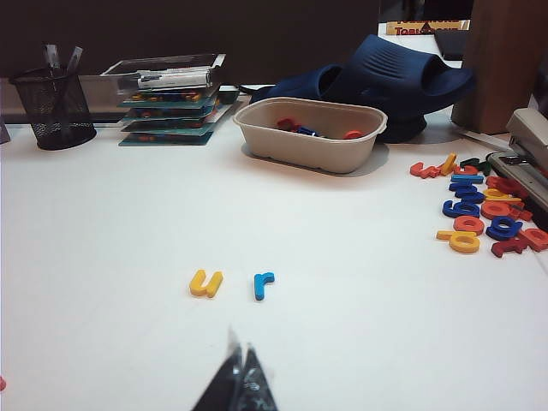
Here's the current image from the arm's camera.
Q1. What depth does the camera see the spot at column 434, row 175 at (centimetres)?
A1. 43.5 cm

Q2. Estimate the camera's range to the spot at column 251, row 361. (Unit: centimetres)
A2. 25.2 cm

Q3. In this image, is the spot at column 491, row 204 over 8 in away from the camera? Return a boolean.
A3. true

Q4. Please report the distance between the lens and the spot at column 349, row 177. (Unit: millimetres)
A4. 448 mm

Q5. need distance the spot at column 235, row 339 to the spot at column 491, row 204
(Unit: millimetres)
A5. 275 mm

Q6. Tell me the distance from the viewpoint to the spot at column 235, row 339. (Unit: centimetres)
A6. 26.7 cm

